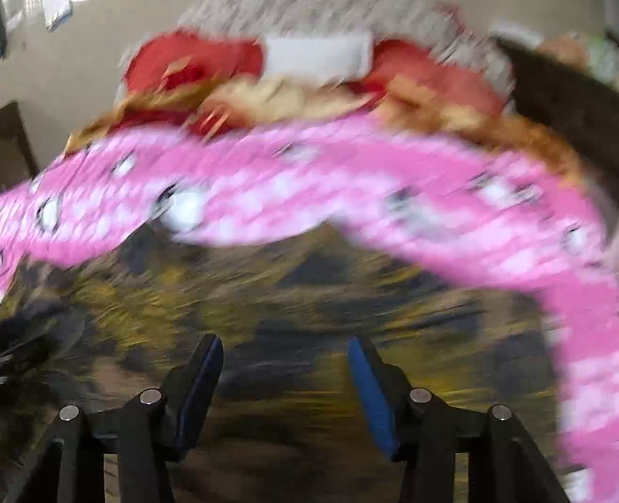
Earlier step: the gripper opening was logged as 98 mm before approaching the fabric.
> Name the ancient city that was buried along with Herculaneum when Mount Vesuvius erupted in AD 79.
The city was Pompeii.
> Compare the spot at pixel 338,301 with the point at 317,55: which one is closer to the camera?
It's the spot at pixel 338,301.
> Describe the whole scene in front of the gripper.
A blurry view shows a bed or similar surface spread with a pink and white patterned cover, with a dark, yellow-mottled cloth lying nearest the camera. Behind them are bunched orange-brown fabric, red cushion-like items and a white item. Two black gripper fingers reach in from the bottom edge.
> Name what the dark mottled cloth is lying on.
The patterned bed cover
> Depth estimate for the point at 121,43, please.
Roughly 80.5 cm from the viewpoint.
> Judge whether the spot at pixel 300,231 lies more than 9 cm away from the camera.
yes
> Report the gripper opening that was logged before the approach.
The logged gripper opening was 98 mm.
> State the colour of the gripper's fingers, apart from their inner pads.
The gripper's fingers are black.
